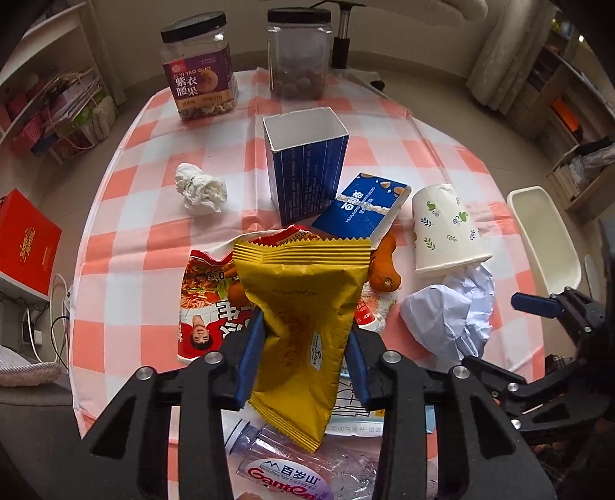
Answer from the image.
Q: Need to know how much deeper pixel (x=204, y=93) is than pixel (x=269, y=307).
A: 15.1cm
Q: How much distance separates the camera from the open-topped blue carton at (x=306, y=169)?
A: 16.1cm
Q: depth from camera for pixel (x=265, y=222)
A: 23.2cm
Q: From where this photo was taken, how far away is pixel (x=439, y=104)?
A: 83.6cm
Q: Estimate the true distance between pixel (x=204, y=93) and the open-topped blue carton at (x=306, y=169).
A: 25.2cm
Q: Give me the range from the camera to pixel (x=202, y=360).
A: 7.4cm
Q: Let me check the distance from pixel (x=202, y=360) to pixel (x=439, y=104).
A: 129.2cm
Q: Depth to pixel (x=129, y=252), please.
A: 21.5cm
